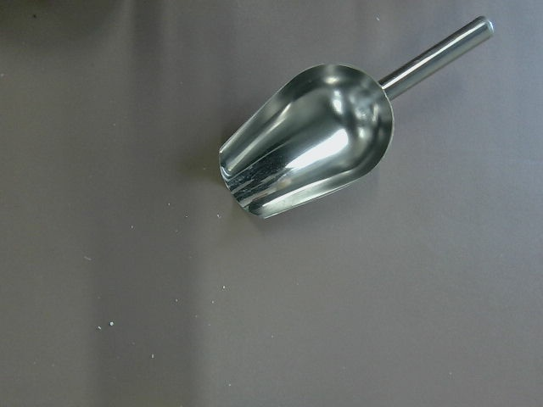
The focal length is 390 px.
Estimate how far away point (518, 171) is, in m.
0.356
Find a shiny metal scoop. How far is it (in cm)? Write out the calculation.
Pixel: (321, 133)
Edge pixels: (324, 64), (389, 142)
Apparent size = √((389 − 324)² + (142 − 64)²) = 102 px
True size ≈ 8.1 cm
Depth = focal length × true size ÷ apparent size = 390 × 8.1 ÷ 102 = 31.0 cm
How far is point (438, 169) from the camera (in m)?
0.354
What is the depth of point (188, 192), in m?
0.346
